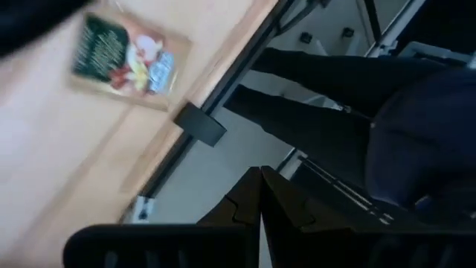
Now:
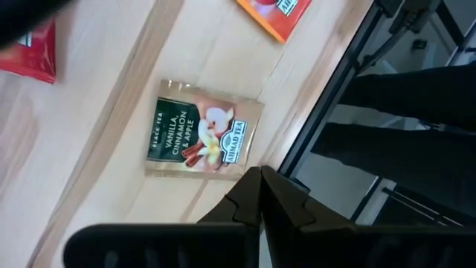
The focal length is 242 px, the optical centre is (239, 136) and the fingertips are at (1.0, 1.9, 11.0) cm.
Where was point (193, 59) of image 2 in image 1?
out of view
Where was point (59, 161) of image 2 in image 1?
out of view
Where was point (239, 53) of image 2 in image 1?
out of view
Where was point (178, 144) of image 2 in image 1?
[106, 64]
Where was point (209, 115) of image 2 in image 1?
[139, 41]
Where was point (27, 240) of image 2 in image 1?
out of view
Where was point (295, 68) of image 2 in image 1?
[226, 14]
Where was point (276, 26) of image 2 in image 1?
out of view
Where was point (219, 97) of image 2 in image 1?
[151, 26]
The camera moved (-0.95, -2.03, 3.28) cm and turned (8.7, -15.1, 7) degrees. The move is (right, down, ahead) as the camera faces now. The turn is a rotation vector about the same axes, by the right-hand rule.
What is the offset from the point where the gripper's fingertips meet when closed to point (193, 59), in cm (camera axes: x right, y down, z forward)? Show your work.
Same point in image 1: out of view, so can't triangulate
Depth ≈ 15.6 cm
Right of the camera = (x - centre x) · depth / focal length = (193 - 239) · 15.6 / 242 = -3.0 cm
Down from the camera = (y - centre y) · depth / focal length = (59 - 136) · 15.6 / 242 = -5.0 cm
From the fingertips = (right, down, depth) - fingertips = (-3.0, -5.0, 15.6) - (1.0, 1.9, 11.0) = (-4.0, -6.9, 4.6) cm
If I closed now, would that point be between the fingertips? no
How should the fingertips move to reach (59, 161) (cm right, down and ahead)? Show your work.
Same point in image 1: out of view, so can't triangulate
Depth ≈ 14.2 cm
Right of the camera = (x - centre x) · depth / focal length = (59 - 239) · 14.2 / 242 = -10.6 cm
Down from the camera = (y - centre y) · depth / focal length = (161 - 136) · 14.2 / 242 = 1.5 cm
From the fingertips = (right, down, depth) - fingertips = (-10.6, 1.5, 14.2) - (1.0, 1.9, 11.0) = (-11.6, -0.4, 3.2) cm
If I closed now, would that point be between the fingertips? no
